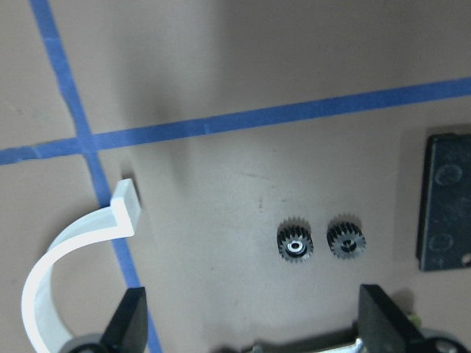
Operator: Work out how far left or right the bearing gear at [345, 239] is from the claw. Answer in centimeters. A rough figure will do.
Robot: 6 centimeters to the right.
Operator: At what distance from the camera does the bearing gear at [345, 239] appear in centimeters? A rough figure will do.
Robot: Approximately 22 centimeters.
